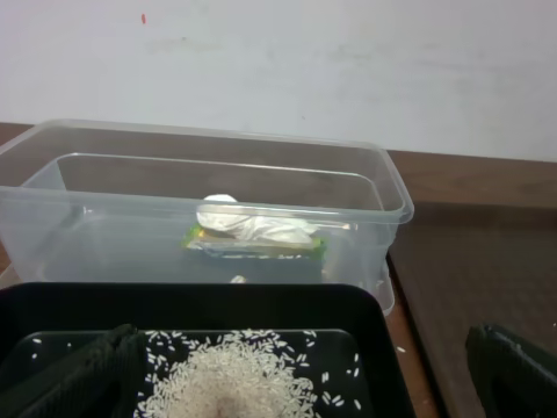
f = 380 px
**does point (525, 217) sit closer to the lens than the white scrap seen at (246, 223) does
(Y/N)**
N

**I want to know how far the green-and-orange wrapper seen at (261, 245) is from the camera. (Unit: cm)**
Roughly 27.7 cm from the viewpoint.

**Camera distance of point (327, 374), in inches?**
10.2 in, roughly.

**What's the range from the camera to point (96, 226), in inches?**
Roughly 10.8 in.

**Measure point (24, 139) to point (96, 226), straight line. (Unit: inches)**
approx 4.5 in

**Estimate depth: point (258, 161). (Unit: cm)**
I'd say 37.6 cm.

